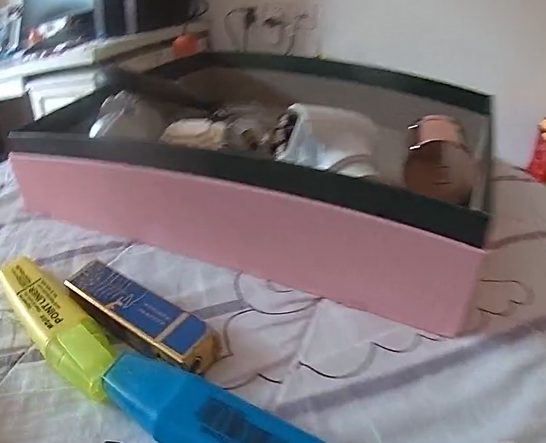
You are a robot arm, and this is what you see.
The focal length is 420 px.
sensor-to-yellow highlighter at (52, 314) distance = 15.4 cm
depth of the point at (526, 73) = 101.6 cm
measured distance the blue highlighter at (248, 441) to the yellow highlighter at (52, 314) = 10.2 cm
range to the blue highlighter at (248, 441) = 10.6 cm
